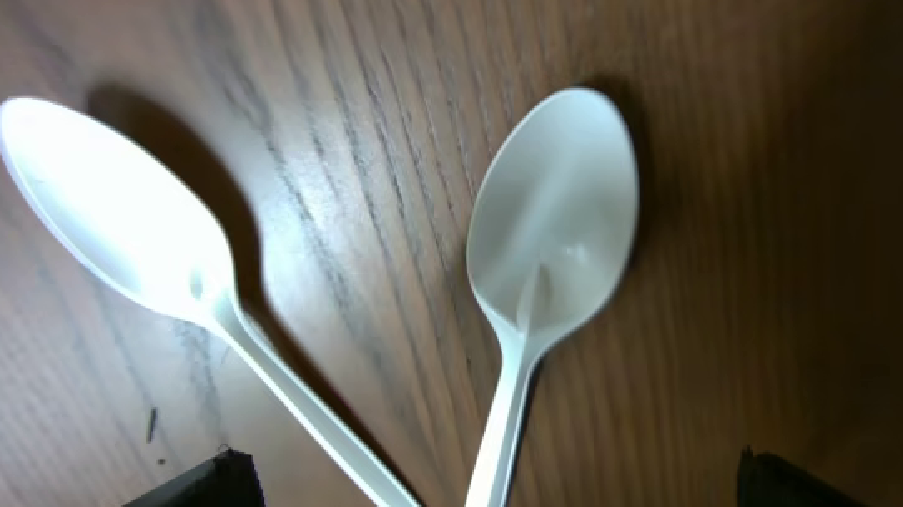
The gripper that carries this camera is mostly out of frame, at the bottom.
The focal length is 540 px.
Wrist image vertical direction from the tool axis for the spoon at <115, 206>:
up
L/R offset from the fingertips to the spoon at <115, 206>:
left 9.9 cm
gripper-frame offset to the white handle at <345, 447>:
left 4.6 cm, then down 4.5 cm, then forward 5.8 cm
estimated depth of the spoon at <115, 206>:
14.1 cm
